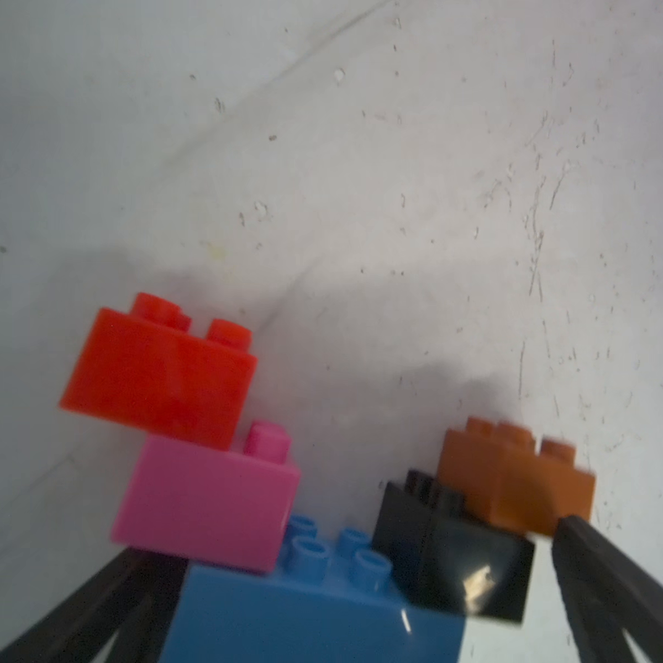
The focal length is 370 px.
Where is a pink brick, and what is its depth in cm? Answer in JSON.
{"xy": [208, 500], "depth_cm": 7.9}
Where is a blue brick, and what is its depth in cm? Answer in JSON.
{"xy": [326, 609], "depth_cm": 8.0}
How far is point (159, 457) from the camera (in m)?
0.078
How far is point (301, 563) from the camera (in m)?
0.084
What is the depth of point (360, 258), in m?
0.120
